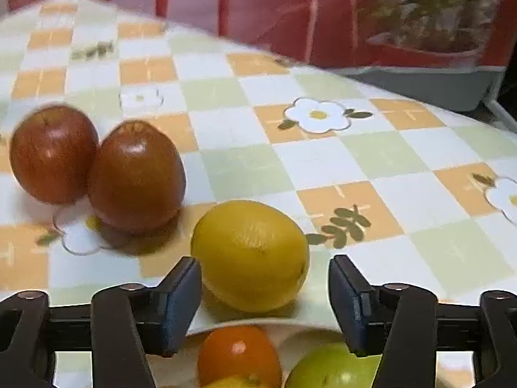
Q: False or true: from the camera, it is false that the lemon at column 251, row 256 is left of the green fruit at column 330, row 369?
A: false
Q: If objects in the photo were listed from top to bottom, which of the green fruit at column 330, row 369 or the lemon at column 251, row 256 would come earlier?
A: the lemon
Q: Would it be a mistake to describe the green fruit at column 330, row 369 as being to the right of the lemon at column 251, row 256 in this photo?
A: no
